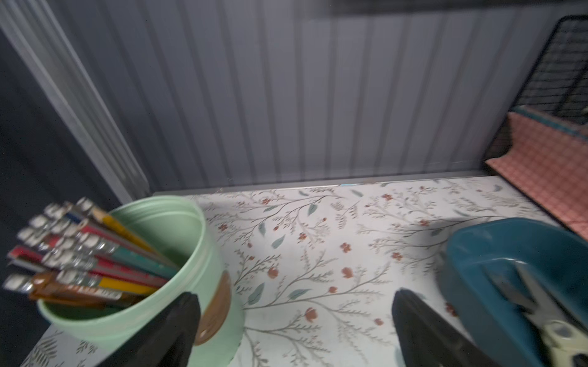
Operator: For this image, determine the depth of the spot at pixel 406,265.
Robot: ~30 centimeters.
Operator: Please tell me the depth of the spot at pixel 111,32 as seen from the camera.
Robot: ~32 centimeters.
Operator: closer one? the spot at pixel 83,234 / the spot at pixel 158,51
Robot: The spot at pixel 83,234.
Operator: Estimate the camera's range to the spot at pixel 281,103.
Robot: ~39 centimeters.
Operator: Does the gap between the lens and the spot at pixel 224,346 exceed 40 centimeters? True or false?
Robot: False.
